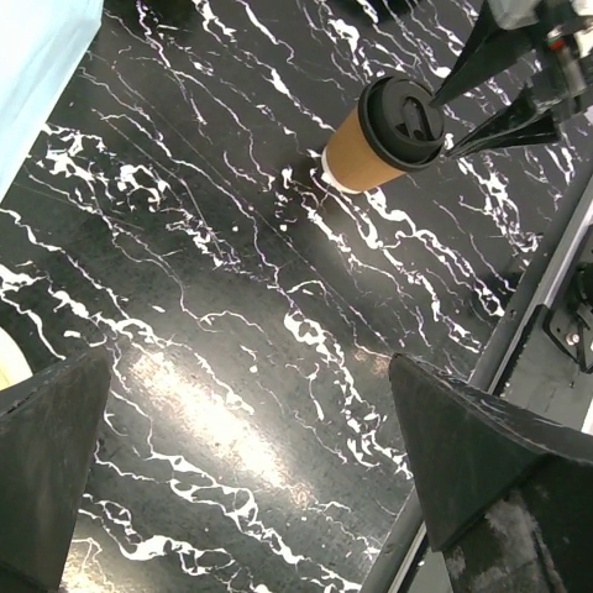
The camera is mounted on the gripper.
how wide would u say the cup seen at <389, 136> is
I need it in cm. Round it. 8 centimeters
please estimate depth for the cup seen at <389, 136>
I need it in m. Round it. 0.40 meters
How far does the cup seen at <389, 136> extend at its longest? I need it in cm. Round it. 12 centimeters
